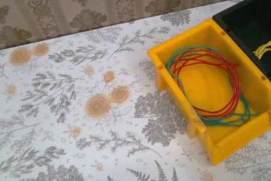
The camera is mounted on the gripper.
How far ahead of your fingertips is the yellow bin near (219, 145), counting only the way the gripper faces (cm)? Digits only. 23.2
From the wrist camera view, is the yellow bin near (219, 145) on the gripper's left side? nope
